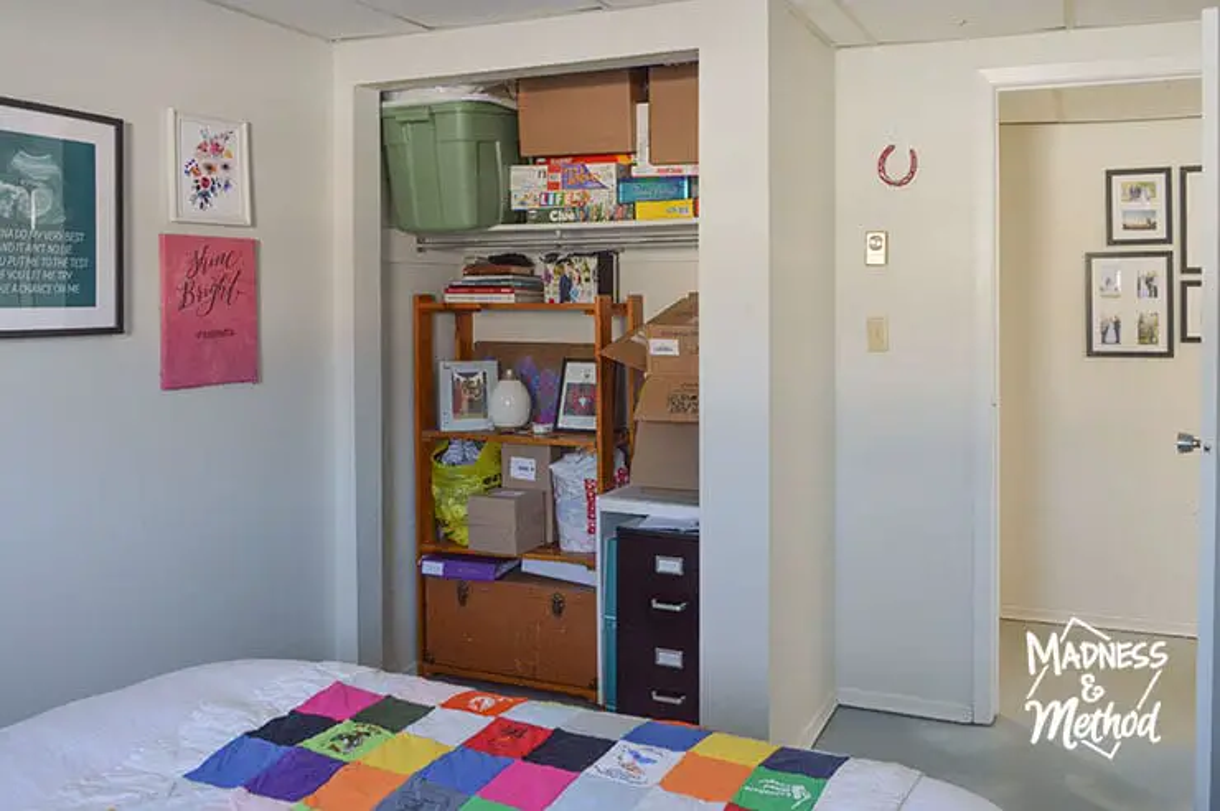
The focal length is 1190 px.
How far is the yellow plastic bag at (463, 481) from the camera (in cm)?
409.0
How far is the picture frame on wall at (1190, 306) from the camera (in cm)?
462.9
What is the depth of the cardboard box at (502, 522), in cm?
393.8
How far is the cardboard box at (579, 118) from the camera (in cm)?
365.0
